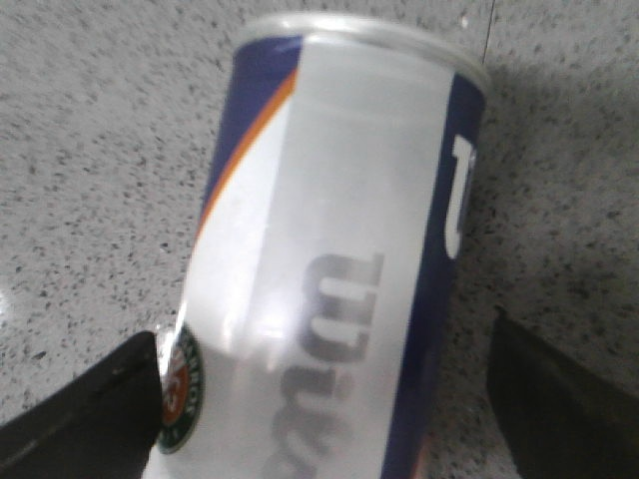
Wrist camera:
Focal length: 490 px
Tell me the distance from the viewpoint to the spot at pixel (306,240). Around 0.10 meters
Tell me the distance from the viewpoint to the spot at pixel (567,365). Around 0.09 meters
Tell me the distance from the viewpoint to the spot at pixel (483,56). Around 0.18 meters
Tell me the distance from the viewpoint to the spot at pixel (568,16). Around 0.18 meters
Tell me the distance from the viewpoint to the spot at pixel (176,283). Around 0.19 meters
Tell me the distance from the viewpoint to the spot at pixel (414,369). Around 0.11 meters
